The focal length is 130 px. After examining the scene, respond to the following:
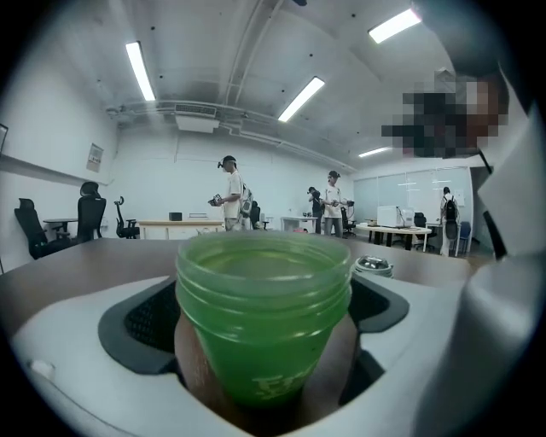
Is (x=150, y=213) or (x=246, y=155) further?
(x=246, y=155)

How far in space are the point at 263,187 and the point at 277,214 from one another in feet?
3.028

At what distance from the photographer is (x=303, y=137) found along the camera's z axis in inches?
153.77

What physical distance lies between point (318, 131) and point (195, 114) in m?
3.747

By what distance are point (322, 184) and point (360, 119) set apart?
2543mm

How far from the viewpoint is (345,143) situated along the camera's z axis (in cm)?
439.6

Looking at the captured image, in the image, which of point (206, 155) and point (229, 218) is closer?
point (229, 218)

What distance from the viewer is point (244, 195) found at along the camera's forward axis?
5.926 ft

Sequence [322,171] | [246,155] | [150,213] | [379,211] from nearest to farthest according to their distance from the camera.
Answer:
[379,211], [150,213], [246,155], [322,171]

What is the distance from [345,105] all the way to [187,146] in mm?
4267

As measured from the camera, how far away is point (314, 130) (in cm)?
376.3

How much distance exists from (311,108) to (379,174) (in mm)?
3631

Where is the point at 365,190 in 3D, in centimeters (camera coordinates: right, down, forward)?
(403.8, -106.3, 463.5)

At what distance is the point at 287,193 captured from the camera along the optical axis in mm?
3952

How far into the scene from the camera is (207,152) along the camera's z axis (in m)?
2.953

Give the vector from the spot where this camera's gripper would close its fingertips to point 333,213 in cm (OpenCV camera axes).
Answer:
(142.2, -10.1, 257.5)

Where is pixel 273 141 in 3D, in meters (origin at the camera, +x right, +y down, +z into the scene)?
(0.098, -2.029, 3.195)

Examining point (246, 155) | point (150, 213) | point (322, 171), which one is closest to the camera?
point (150, 213)

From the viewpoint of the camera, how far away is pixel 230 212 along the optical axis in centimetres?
171.6

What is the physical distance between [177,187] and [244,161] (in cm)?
187.9

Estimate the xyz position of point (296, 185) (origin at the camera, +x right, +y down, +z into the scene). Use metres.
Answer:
(0.869, -0.992, 4.079)

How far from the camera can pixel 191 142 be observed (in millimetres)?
2751

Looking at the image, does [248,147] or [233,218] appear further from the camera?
[248,147]

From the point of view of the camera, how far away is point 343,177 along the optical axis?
197.26 inches

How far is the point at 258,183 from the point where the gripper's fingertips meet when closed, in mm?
3604

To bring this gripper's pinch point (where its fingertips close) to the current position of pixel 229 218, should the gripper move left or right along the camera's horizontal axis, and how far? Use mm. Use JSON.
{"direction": "left", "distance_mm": 557}

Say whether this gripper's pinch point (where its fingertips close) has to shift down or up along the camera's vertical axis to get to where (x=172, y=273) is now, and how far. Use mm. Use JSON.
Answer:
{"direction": "down", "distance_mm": 71}
